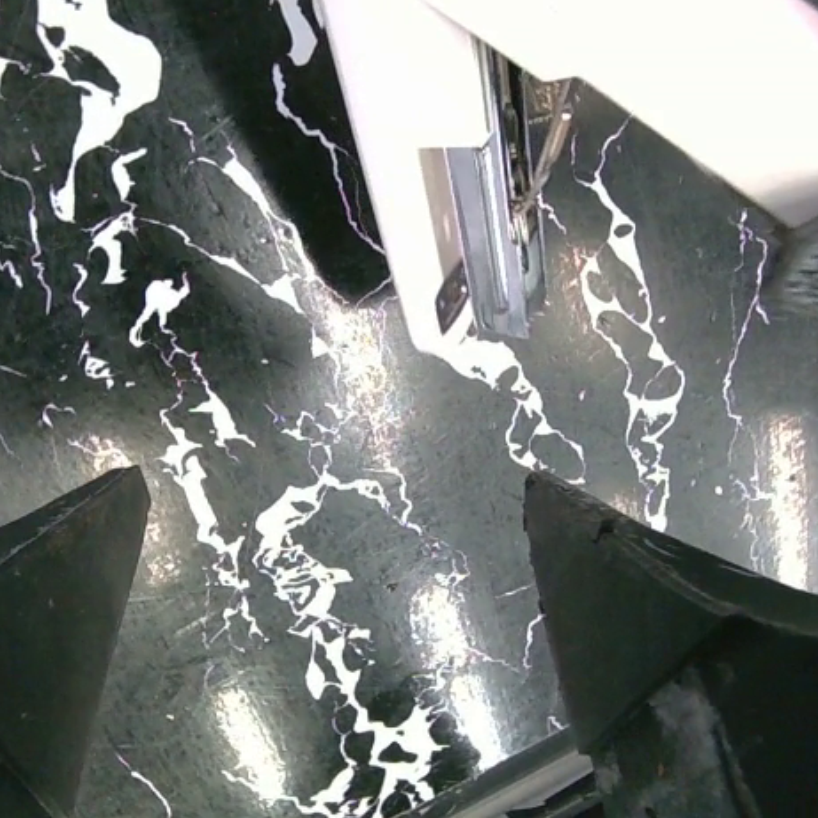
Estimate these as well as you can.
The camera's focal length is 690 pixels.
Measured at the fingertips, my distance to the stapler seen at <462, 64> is 0.087 m.
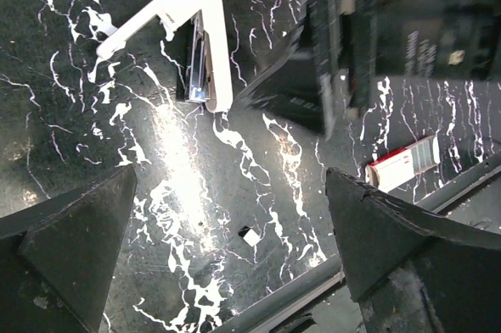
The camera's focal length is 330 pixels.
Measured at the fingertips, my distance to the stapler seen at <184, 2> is 0.176 m.
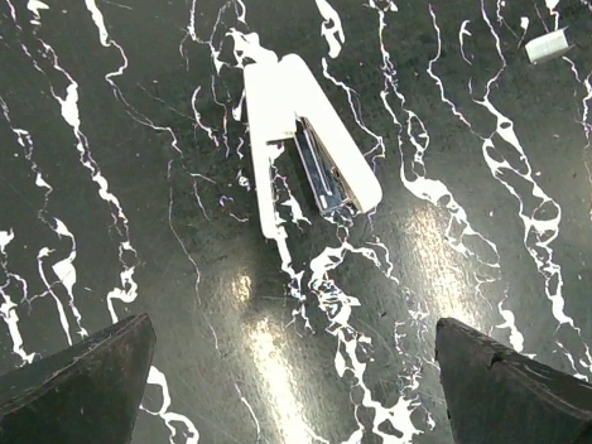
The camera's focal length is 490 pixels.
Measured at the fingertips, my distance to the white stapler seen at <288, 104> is 0.184 m.
